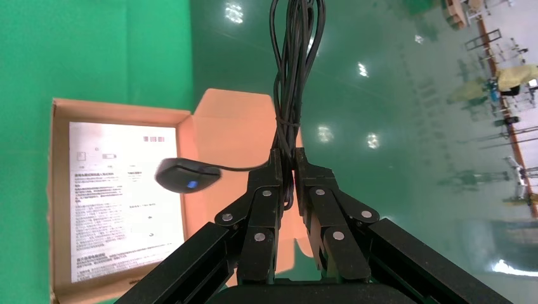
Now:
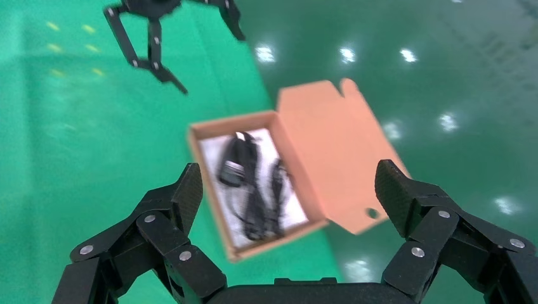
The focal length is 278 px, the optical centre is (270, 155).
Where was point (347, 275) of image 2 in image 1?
out of view
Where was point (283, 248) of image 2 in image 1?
hidden
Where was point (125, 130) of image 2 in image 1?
out of view
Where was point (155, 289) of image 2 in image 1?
out of view
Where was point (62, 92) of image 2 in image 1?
out of view
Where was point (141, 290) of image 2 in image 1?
out of view
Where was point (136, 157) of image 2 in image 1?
out of view
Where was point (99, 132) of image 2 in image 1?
out of view
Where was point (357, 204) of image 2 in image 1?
hidden
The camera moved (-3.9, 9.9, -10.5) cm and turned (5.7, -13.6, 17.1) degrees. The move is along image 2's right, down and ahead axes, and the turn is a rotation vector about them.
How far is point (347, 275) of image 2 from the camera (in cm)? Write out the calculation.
Same point in image 1: out of view, so can't triangulate
Depth ≈ 52.6 cm
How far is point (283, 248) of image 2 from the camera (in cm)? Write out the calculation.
Same point in image 1: hidden, so can't triangulate
Depth ≈ 50.3 cm
